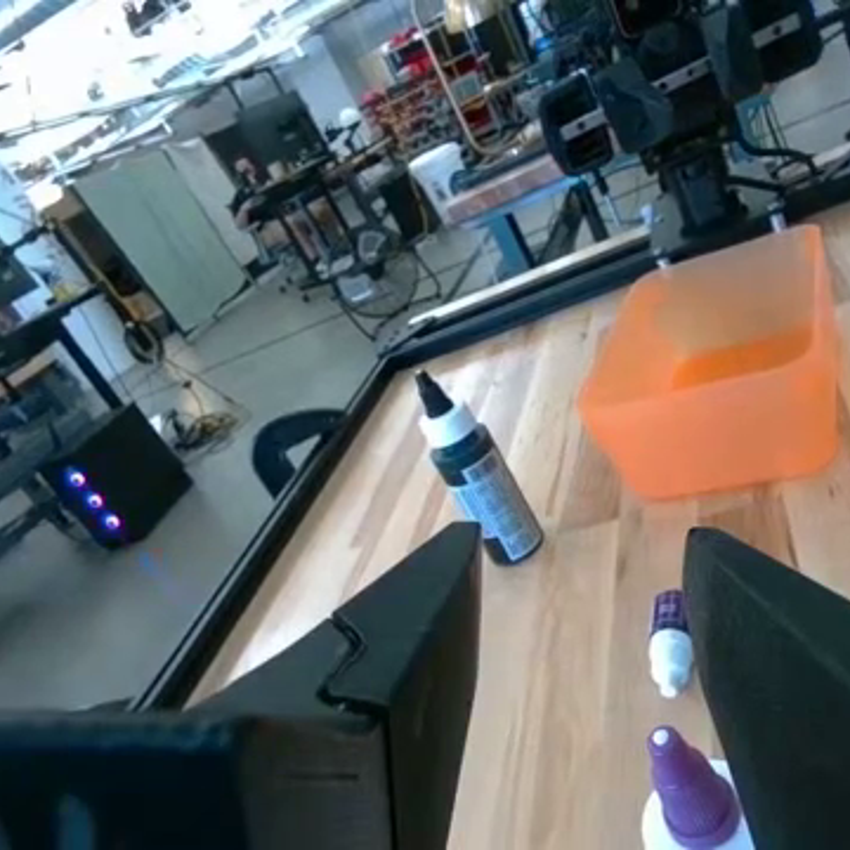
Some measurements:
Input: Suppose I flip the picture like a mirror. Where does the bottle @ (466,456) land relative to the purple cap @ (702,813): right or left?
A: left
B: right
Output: B
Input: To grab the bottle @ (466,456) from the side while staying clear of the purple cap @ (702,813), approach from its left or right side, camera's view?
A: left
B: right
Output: A
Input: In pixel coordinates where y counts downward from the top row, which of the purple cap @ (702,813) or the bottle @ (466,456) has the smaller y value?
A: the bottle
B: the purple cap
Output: A
